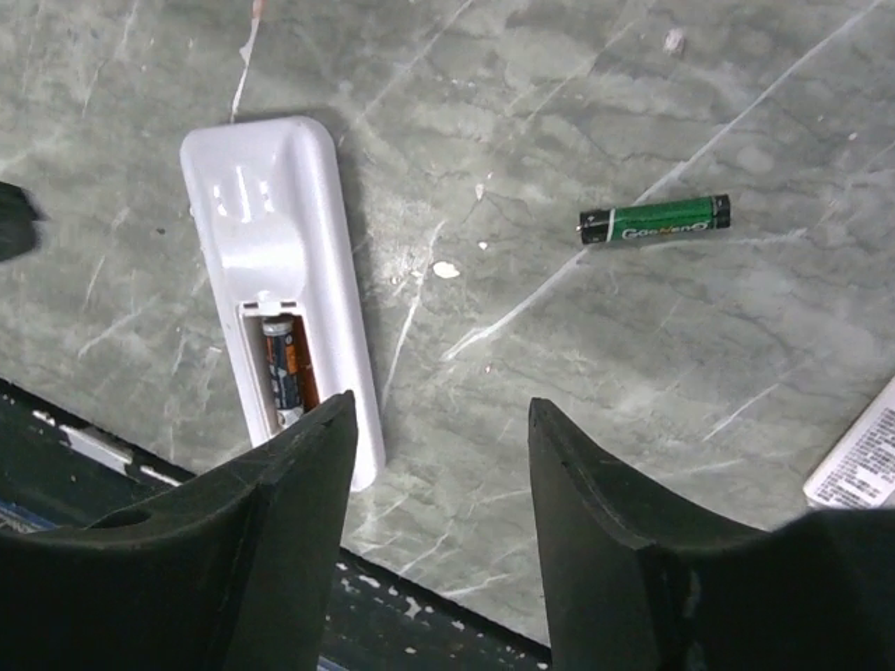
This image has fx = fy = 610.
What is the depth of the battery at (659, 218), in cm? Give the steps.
Real span ≈ 4.2 cm
Edge pixels: (578, 228), (729, 210)
Span in pixels = √((729 − 578)² + (228 − 210)²) = 152 px
Distance = focal length × real span / span in pixels = 610 × 4.2 / 152 = 16.9 cm
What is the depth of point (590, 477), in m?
0.092
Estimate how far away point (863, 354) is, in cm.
18.8
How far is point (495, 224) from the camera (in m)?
0.194
